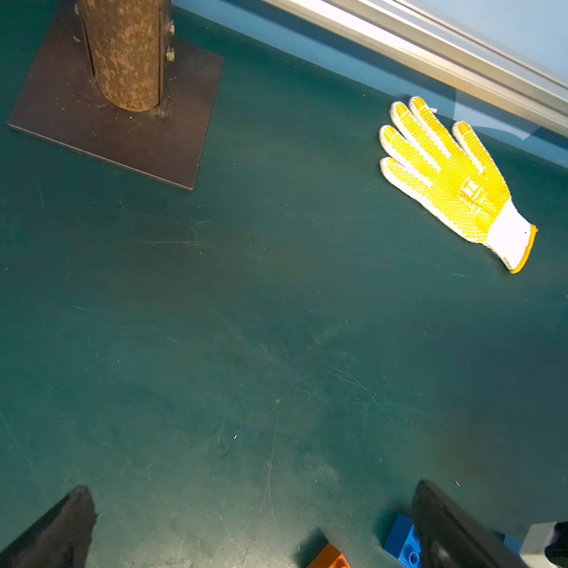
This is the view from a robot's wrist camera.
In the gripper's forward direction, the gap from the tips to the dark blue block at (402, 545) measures 3.2 inches.
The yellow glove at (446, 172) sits 15.5 inches from the gripper's fingertips.
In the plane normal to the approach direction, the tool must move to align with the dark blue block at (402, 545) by 4.7 inches to the right and 7.5 inches down.
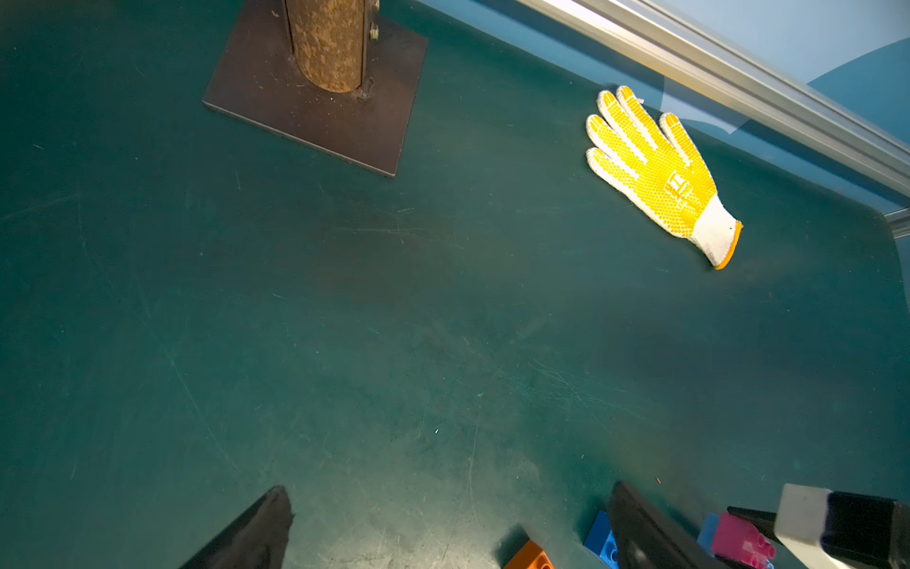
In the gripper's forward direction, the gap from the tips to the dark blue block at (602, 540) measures 3.3 inches.
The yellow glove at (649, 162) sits 15.6 inches from the gripper's fingertips.
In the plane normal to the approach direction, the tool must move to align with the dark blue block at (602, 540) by 4.8 inches to the right and 7.3 inches down.
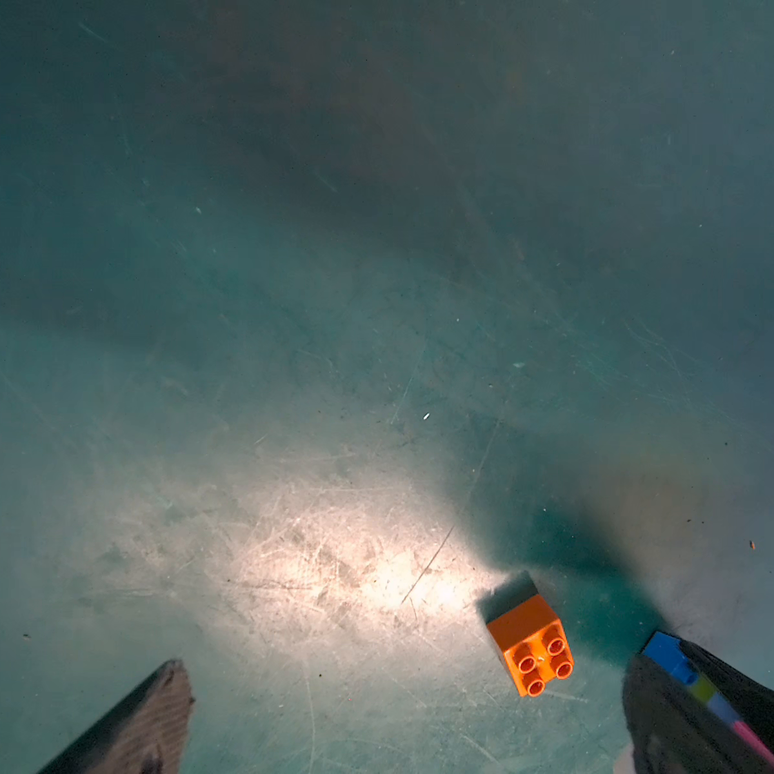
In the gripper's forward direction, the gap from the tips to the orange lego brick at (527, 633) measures 3.1 inches.
